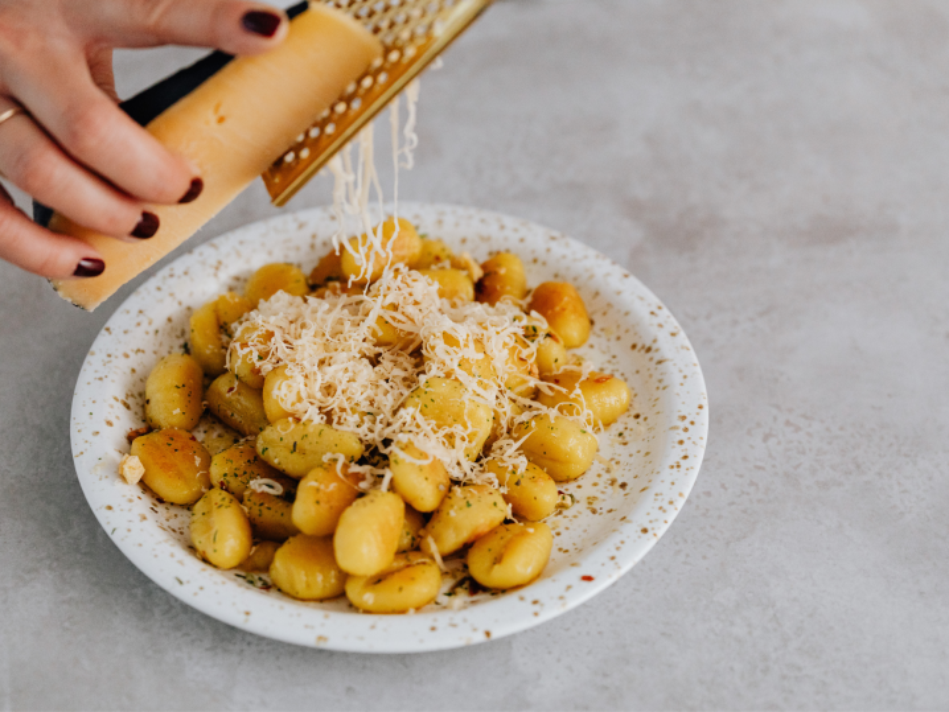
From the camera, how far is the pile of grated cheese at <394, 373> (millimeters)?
about 438mm
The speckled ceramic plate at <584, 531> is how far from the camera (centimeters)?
about 42.1cm
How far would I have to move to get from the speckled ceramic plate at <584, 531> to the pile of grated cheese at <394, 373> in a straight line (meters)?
about 0.085m
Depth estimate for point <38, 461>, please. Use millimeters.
about 464mm
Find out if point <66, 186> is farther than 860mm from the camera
no
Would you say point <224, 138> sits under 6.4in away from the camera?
no
